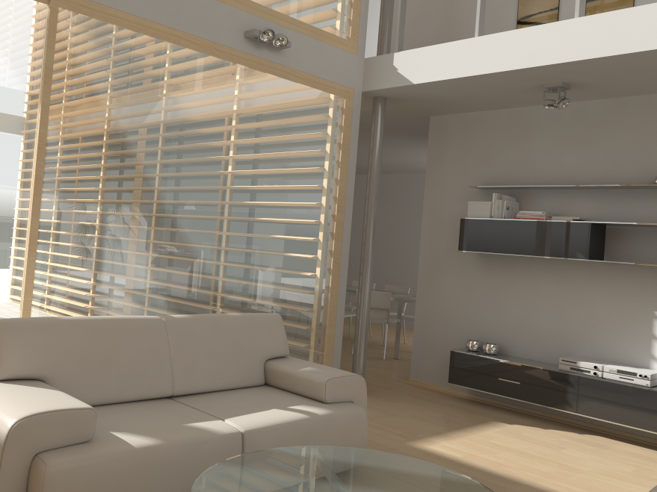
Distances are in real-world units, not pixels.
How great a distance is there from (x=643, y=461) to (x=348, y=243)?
279 cm

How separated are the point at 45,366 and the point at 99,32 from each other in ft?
7.08

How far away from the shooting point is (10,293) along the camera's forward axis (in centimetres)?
385

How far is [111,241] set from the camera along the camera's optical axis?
14.0 ft

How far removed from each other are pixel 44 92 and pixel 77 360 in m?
1.68

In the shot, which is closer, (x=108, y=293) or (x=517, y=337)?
(x=108, y=293)

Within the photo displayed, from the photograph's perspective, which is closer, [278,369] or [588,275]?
[278,369]

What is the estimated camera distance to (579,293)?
5.52 m

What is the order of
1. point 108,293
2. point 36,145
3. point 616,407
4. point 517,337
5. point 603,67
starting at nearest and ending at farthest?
point 36,145
point 108,293
point 603,67
point 616,407
point 517,337

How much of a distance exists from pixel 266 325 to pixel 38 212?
1517 millimetres

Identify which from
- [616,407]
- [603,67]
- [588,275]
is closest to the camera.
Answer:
[603,67]

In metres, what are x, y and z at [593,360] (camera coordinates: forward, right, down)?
(5.32, 2.12, 0.92)

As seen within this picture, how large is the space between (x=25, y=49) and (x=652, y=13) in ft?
12.6

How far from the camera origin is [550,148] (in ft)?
18.9

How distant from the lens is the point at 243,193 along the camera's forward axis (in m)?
5.00

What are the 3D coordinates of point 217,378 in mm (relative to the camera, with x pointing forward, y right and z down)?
(3763, -626, 747)

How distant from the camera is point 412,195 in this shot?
1154 cm

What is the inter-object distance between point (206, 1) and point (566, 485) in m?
3.95

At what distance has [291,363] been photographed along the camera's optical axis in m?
4.04

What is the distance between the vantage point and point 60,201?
158 inches

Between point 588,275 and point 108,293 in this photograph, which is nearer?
point 108,293

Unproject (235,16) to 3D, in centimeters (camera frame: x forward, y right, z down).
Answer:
(485, -68, -169)

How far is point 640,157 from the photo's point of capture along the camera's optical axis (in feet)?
17.2
